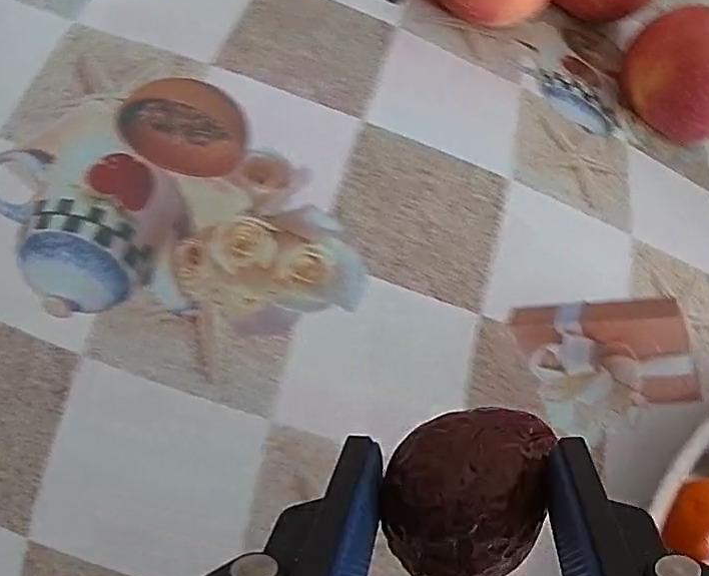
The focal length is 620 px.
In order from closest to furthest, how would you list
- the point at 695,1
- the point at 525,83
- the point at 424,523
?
the point at 424,523
the point at 525,83
the point at 695,1

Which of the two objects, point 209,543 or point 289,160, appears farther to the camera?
point 289,160

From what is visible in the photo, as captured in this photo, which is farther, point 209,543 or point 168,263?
point 168,263

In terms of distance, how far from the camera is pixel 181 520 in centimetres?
17.4

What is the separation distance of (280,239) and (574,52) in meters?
0.21

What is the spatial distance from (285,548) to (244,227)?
0.14 m

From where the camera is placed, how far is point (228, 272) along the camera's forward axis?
0.680 feet

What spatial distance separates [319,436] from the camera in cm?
19.7

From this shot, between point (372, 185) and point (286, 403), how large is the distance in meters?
0.09

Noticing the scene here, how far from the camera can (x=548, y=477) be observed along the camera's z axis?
0.360 feet

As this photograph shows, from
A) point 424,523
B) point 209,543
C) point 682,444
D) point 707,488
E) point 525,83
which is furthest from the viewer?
point 525,83

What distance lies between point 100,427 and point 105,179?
0.09 metres

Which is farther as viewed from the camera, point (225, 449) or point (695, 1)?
point (695, 1)

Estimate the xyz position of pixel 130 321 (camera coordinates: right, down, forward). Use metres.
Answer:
(-0.074, 0.011, 0.192)

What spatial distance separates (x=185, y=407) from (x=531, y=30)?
0.849 feet

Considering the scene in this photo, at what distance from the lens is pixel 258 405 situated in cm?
19.5

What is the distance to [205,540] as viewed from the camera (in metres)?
0.17

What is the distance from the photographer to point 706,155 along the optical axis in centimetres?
31.4

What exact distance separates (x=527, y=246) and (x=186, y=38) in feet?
0.54

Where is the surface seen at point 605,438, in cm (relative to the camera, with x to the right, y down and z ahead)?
(9.9, 6.1, 22.7)

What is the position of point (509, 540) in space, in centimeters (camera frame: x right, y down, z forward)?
(2.8, 4.8, 10.7)

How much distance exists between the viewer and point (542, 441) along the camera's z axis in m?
0.11

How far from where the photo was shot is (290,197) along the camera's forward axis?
223 mm
